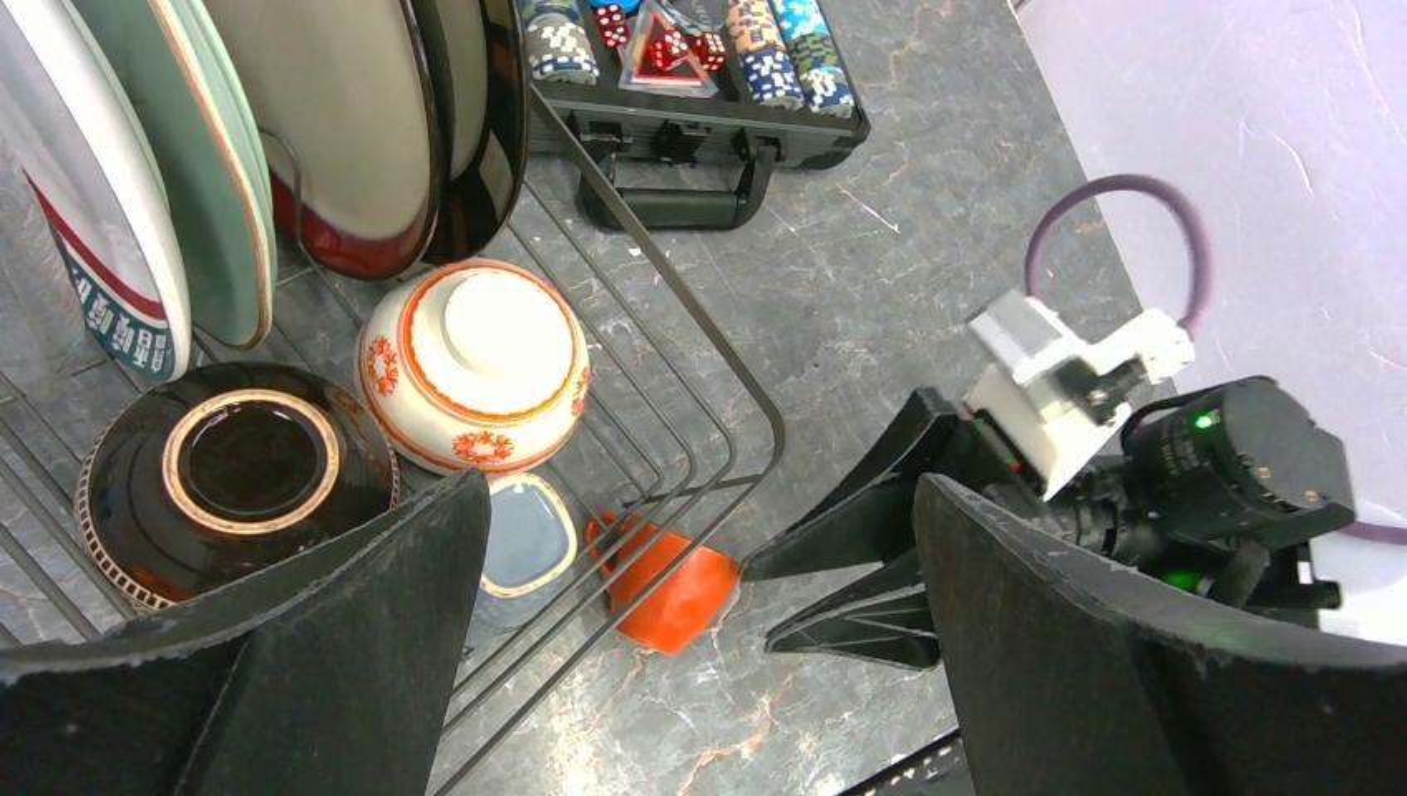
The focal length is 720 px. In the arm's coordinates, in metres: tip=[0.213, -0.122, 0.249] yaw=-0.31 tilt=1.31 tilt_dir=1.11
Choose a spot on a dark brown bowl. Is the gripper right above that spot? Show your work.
Dark brown bowl: pixel (241, 463)
Going straight down, the gripper lands at: (535, 576)
Gap right in the picture ≈ -0.100 m
Gap up in the picture ≈ 0.035 m
Picture right, in the arm's axes = (cos(yaw), sin(yaw)) = (cos(-0.31), sin(-0.31)) = (0.952, -0.305)
Picture up, in the arm's axes = (-sin(yaw), cos(yaw)) = (0.305, 0.952)
Move = gap right · picture right + gap up · picture up = -0.100 · (0.952, -0.305) + 0.035 · (0.305, 0.952) = (-0.085, 0.064) m
Goal = tip + move = (0.213, -0.122) + (-0.085, 0.064) = (0.128, -0.058) m
Length of the move = √((-0.085)² + 0.064²) = 0.106 m
Lined up (within 0.02 m)? 0.106 ≥ 0.02, so no
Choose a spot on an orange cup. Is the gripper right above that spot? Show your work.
Orange cup: pixel (676, 612)
Going straight down, the gripper lands at: (535, 576)
Gap right in the picture ≈ 0.086 m
Gap up in the picture ≈ -0.003 m
Picture right, in the arm's axes = (cos(yaw), sin(yaw)) = (cos(-0.31), sin(-0.31)) = (0.952, -0.305)
Picture up, in the arm's axes = (-sin(yaw), cos(yaw)) = (0.305, 0.952)
Move = gap right · picture right + gap up · picture up = 0.086 · (0.952, -0.305) + (-0.003) · (0.305, 0.952) = (0.081, -0.029) m
Goal = tip + move = (0.213, -0.122) + (0.081, -0.029) = (0.294, -0.151) m
Length of the move = √(0.081² + (-0.029)²) = 0.086 m
Lined up (within 0.02 m)? 0.086 ≥ 0.02, so no
